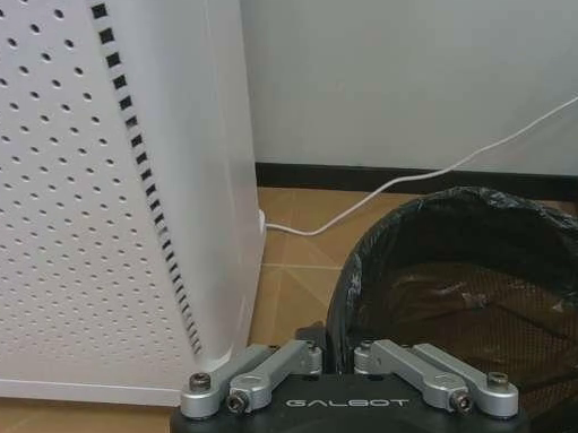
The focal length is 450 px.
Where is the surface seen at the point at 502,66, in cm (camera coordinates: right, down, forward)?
(37.5, -26.4, 76.8)

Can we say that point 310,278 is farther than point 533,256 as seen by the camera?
Yes

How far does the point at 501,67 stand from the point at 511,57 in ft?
0.072

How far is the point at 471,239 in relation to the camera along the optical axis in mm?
287

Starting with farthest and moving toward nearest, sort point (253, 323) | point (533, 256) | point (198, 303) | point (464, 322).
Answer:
point (253, 323), point (198, 303), point (464, 322), point (533, 256)

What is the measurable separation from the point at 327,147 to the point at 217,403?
816 mm

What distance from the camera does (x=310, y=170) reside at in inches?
37.19

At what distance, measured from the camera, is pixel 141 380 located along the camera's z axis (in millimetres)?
507

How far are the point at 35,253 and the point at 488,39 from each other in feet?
2.414

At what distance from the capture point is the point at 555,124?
82.3 centimetres

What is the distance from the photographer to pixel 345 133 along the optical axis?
89.0cm

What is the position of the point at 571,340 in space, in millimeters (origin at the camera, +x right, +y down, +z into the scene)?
(190, 83, 285)

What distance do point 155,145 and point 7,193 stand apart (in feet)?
0.410

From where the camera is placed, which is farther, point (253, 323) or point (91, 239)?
point (253, 323)

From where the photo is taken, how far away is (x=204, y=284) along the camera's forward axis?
16.64 inches

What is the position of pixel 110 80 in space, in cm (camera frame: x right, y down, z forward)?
(-10.8, -8.3, 27.9)

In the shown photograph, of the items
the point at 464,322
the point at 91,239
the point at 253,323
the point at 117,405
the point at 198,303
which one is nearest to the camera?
the point at 464,322

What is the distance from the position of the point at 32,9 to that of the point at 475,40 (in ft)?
2.286

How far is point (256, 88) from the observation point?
0.852 m

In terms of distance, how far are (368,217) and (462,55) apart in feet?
1.116

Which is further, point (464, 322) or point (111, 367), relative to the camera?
point (111, 367)

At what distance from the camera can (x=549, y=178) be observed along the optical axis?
89.0 cm

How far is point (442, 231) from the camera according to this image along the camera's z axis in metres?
0.280
